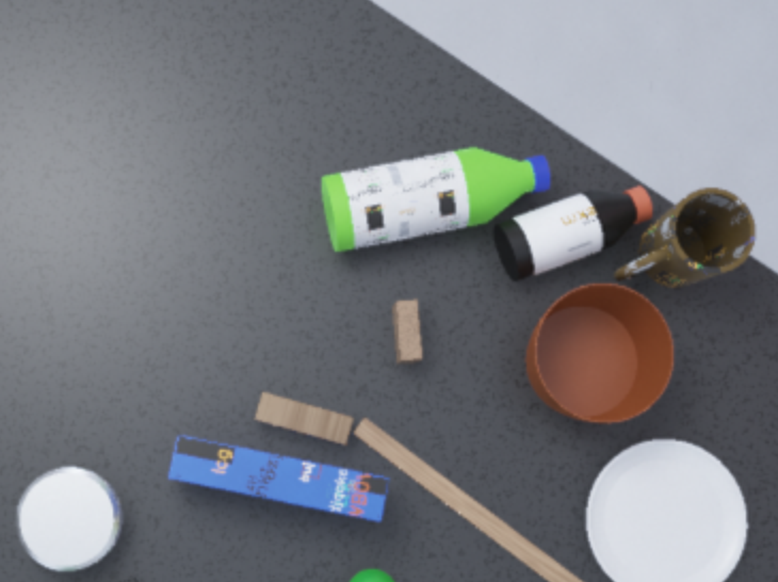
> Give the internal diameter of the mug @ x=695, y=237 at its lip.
2.4 inches
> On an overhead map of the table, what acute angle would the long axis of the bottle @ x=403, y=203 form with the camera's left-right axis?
12 deg
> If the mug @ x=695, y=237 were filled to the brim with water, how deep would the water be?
3.5 inches
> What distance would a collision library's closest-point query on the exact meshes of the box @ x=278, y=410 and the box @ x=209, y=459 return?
0.8 inches
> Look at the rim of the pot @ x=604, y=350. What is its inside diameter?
4.5 inches
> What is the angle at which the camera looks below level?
79 deg
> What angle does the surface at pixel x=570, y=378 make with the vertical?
90 deg
